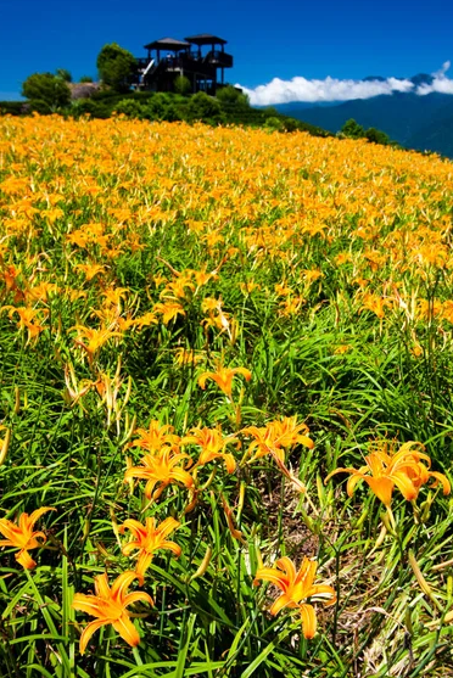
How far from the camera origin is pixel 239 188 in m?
5.12

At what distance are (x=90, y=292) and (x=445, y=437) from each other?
71.2 inches

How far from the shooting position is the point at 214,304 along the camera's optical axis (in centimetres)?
198

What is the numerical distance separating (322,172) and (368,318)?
16.3ft

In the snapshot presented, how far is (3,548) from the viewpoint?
1390mm

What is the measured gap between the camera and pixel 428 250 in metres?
2.71

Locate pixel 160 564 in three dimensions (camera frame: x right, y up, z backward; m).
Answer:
(-0.19, -0.63, -1.38)

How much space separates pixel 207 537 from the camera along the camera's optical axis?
1509 millimetres

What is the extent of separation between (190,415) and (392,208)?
3.54 metres

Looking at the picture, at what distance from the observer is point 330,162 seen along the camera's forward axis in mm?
8401

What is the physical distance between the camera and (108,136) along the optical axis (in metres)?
9.56

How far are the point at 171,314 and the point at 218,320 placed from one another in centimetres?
26

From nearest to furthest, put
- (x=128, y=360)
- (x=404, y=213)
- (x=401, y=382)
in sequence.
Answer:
(x=401, y=382), (x=128, y=360), (x=404, y=213)

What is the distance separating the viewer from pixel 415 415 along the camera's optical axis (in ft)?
6.02

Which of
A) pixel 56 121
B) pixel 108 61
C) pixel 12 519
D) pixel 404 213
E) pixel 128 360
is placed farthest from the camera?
pixel 108 61

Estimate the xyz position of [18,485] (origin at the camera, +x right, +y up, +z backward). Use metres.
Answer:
(-0.64, -0.45, -1.51)

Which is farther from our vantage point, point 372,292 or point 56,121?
point 56,121

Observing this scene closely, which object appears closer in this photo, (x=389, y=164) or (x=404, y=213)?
(x=404, y=213)

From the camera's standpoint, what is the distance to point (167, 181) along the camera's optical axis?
4.56 metres

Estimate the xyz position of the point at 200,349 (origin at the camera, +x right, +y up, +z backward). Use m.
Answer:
(-0.12, -0.05, -2.32)

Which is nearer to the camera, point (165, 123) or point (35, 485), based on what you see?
point (35, 485)

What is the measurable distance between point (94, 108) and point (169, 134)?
1072 cm

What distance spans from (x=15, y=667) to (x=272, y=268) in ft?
8.67
